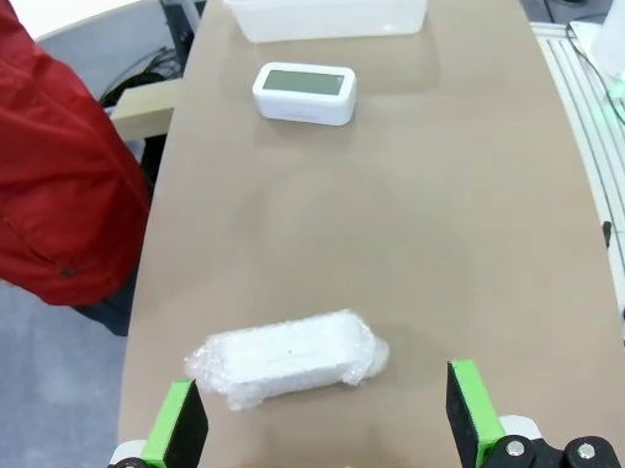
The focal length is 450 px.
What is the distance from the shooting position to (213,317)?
0.51 m

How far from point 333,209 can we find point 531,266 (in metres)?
0.25

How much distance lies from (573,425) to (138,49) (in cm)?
251.6

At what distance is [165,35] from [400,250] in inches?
88.22

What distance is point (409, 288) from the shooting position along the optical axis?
0.49m

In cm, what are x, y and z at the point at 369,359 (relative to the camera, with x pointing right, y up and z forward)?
(5.1, -11.2, 38.7)

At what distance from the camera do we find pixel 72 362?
1.49m

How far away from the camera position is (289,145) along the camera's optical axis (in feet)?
1.99

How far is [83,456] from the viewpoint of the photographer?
131.7 centimetres

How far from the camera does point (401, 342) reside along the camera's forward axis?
0.47 meters

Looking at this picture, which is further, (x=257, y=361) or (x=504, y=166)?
(x=504, y=166)

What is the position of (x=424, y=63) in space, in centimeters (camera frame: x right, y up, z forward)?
(17.1, 26.5, 64.3)

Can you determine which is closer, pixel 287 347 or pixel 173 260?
pixel 287 347

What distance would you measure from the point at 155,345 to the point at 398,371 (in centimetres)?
28.6

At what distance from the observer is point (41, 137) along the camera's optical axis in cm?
50.6

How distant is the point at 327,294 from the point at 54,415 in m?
1.47

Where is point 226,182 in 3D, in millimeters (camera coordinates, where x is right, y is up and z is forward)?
(-116, 69, 593)

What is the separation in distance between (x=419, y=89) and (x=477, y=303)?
0.33m

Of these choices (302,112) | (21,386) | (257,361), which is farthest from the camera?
(21,386)

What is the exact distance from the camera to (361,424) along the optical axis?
0.44 metres

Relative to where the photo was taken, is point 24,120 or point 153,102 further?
point 153,102

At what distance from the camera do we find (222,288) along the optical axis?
52.6cm

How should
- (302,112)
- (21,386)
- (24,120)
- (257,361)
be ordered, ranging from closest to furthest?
(257,361)
(24,120)
(302,112)
(21,386)
